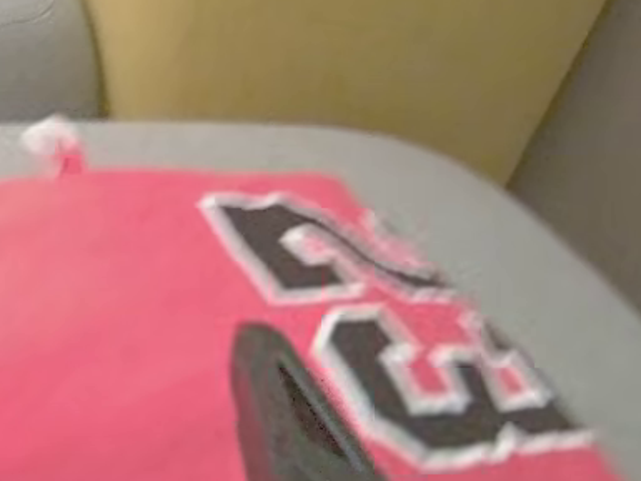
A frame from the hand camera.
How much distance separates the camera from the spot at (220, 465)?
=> 16.7 cm or so.
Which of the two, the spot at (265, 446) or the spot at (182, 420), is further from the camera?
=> Probably the spot at (182, 420).
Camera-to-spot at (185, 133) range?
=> About 41.0 cm.
